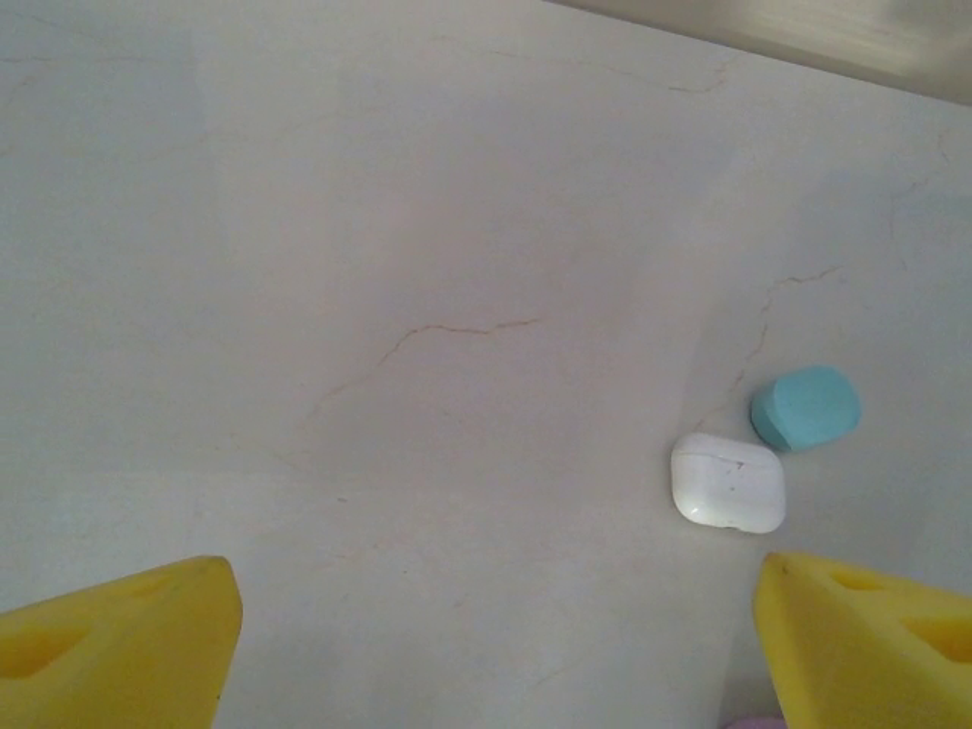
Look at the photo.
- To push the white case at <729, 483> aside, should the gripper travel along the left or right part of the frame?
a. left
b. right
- b. right
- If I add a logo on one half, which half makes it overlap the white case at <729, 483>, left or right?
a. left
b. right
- b. right
